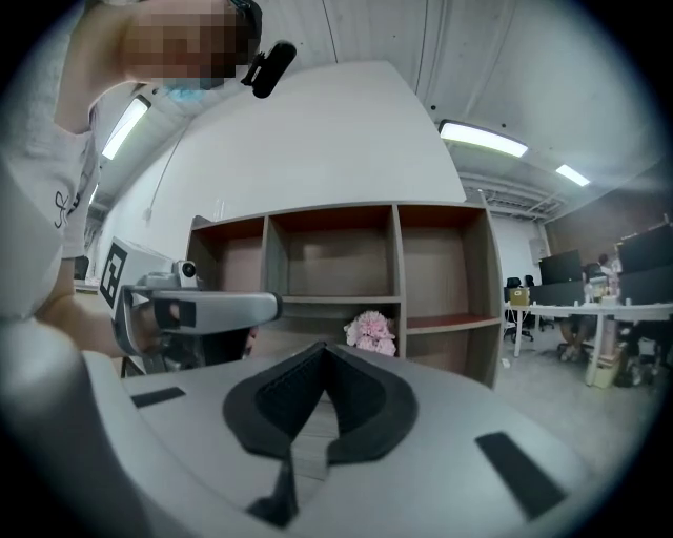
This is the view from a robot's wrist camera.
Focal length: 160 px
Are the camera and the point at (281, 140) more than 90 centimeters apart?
no

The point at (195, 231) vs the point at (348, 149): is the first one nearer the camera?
yes

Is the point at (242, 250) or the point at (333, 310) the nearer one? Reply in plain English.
Looking at the point at (242, 250) and the point at (333, 310), what sits nearer the lens is the point at (333, 310).

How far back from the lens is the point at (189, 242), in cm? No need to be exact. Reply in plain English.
The camera's distance to the point at (189, 242) comes out to 41 centimeters.

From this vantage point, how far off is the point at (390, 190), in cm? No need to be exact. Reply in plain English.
Along the camera's viewing axis, the point at (390, 190) is 49 centimeters out.

